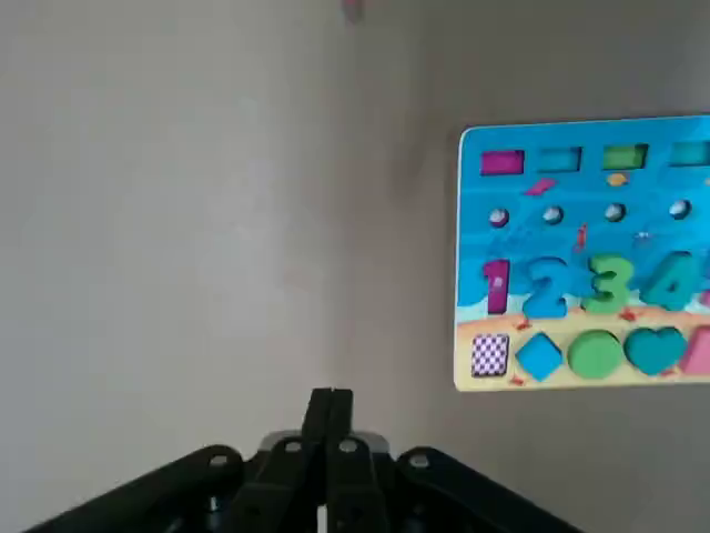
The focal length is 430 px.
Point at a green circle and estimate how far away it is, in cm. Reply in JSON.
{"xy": [595, 354], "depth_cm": 29.1}
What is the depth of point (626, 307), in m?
0.283
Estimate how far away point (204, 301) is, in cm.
29.3
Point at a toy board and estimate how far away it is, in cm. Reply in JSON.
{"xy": [582, 228], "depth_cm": 26.5}
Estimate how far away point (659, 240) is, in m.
0.267
